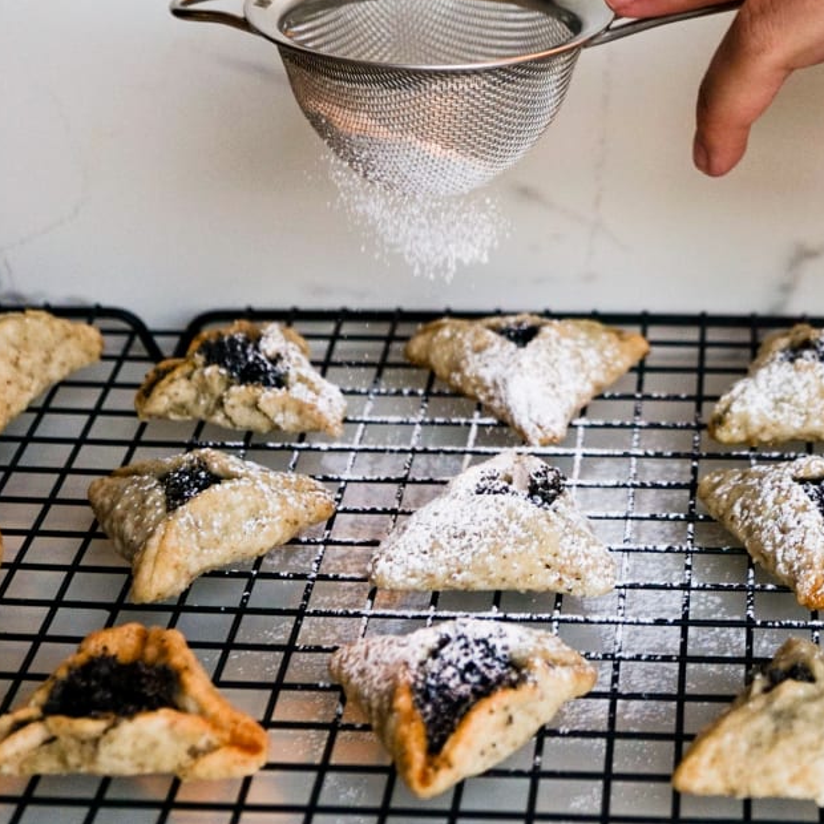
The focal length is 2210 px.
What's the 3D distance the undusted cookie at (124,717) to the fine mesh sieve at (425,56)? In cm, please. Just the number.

17.3

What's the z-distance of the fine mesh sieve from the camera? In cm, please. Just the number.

52.5

